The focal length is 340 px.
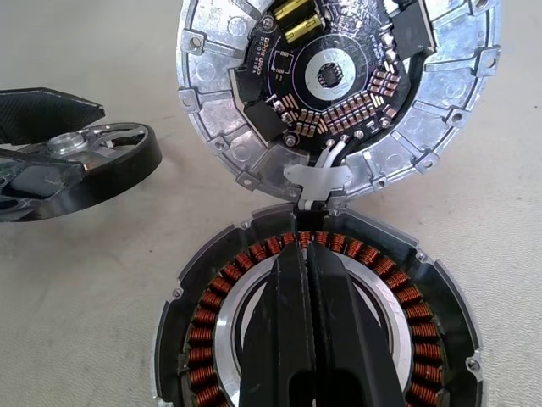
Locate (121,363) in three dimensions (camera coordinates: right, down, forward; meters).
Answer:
(-0.046, 0.050, 0.103)

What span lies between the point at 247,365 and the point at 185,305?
4.3cm

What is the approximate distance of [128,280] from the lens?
0.119 metres

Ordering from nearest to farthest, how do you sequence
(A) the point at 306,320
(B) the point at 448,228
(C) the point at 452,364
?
(A) the point at 306,320
(C) the point at 452,364
(B) the point at 448,228

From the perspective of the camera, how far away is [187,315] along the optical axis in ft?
0.325

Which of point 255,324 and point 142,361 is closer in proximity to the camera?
point 255,324

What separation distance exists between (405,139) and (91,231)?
120 mm

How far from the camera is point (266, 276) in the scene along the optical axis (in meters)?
0.101

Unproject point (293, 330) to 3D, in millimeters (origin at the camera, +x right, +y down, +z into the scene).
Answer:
(5, 24, 63)

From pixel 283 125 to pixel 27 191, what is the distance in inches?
3.35

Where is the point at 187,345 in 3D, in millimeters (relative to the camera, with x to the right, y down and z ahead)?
(-23, 41, 95)

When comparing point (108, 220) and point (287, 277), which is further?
point (108, 220)

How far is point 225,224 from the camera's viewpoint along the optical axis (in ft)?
0.436

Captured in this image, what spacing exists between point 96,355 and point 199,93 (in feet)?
0.284

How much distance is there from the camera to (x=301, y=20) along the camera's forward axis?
3.30 inches

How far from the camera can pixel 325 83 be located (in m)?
0.090

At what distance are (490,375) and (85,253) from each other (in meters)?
0.139

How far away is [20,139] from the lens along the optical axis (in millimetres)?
149

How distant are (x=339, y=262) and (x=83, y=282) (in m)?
0.092

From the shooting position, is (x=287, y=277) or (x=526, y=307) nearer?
(x=287, y=277)

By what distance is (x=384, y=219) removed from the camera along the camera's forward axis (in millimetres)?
127

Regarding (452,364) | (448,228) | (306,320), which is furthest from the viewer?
(448,228)

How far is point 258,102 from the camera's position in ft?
0.302
